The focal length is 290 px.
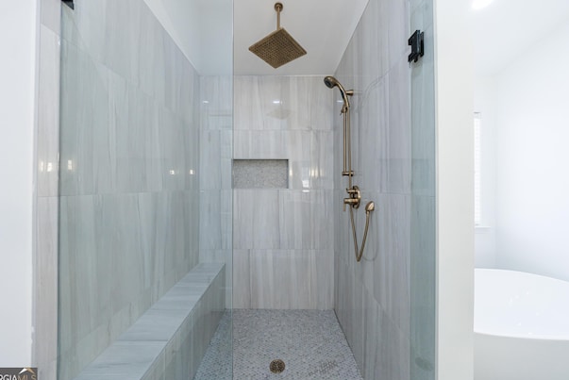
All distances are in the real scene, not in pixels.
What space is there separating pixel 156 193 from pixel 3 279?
1.83 feet

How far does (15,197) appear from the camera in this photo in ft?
3.10

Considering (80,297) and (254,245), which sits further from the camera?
(254,245)

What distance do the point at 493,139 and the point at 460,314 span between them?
8.82 ft

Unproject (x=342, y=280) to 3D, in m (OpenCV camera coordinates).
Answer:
(0.52, 0.83, 2.68)

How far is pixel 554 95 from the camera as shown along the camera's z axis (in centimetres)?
232

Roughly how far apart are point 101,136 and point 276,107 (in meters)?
2.14

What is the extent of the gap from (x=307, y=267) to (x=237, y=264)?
745 millimetres

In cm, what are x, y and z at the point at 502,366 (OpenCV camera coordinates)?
(104, 84, 142)

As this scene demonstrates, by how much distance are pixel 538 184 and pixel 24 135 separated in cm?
337

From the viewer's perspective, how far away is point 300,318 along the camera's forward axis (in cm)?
286

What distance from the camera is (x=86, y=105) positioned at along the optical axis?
114 cm

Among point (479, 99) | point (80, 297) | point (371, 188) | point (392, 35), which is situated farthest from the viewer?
point (479, 99)

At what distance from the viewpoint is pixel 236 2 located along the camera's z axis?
1905 mm

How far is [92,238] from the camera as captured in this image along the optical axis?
45.9 inches

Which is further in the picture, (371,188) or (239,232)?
(239,232)

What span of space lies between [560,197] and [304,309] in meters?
2.40

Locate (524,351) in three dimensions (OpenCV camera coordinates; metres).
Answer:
(1.12, 0.75, 1.39)

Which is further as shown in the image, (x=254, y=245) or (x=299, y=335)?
(x=254, y=245)

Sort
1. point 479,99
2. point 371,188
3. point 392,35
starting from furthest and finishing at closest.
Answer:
point 479,99 > point 371,188 > point 392,35

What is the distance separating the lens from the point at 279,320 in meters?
2.82

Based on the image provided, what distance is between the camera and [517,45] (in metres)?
2.50

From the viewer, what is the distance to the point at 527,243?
2.60m
